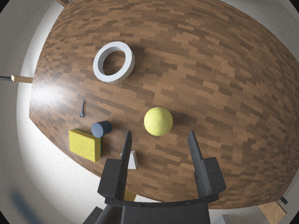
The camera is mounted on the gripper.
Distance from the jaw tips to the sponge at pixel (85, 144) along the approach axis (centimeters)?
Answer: I'd say 5.6 cm.
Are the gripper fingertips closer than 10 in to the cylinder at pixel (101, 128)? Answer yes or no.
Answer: yes
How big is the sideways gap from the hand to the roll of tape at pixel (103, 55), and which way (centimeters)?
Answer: 13.8 cm to the left.
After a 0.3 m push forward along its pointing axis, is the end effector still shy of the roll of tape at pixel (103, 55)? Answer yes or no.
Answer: no
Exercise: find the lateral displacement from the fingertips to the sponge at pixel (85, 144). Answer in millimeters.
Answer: Roughly 181 mm to the left for the sponge at pixel (85, 144).
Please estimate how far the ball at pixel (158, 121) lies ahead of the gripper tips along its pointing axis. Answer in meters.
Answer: The ball at pixel (158, 121): 0.052 m.
